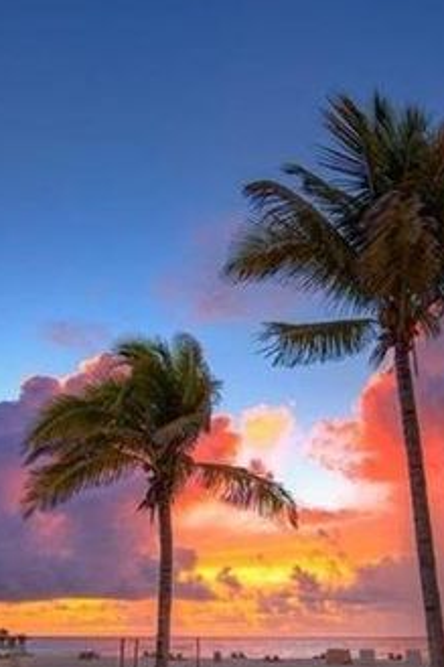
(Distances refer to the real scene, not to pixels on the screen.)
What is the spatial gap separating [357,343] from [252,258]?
2.11 m

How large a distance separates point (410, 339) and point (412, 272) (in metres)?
1.40

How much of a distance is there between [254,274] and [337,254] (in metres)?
1.26

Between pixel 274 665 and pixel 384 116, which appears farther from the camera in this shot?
pixel 274 665

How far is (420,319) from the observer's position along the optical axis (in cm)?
1211

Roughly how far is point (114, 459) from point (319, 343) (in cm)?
506

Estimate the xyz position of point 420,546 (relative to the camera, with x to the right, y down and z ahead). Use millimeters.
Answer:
(2696, 2861, 10736)

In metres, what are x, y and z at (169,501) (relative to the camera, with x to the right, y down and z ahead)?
(-0.99, 3.17, 15.41)

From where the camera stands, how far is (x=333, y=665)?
192ft

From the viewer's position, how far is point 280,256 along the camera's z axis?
1222 centimetres

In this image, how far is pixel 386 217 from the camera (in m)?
10.6

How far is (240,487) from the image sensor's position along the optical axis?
53.0 ft

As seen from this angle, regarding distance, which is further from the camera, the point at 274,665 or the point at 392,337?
the point at 274,665

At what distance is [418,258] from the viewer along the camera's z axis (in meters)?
10.8

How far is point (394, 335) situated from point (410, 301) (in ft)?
1.77

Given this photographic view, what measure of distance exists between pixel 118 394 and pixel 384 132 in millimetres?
6394

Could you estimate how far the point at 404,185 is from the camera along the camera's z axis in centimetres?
1162

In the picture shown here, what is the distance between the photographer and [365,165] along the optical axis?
12048mm

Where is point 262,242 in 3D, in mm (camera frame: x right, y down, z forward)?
(611, -1292, 12232)

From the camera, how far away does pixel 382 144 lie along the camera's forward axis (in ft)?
39.3
